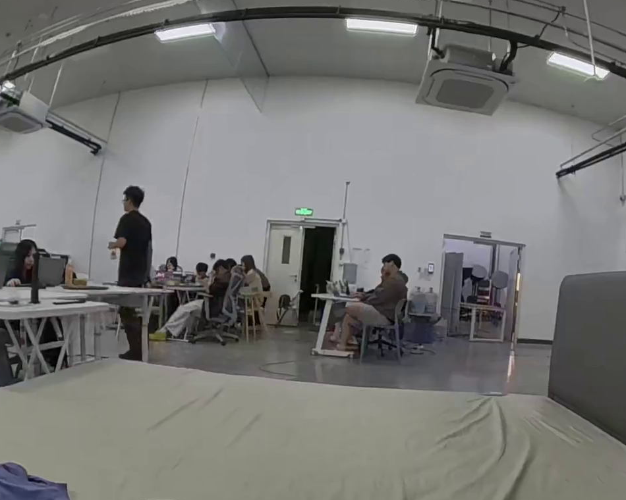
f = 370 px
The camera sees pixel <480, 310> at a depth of 6.88 m.
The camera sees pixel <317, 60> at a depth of 7.18 m.
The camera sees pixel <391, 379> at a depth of 3.53 m.
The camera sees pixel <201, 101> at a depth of 8.02 m.
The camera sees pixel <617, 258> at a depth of 6.26 m.
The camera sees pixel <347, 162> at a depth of 7.44 m.
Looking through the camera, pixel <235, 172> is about 7.73 m away.
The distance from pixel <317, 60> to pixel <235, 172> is 2.76 m.
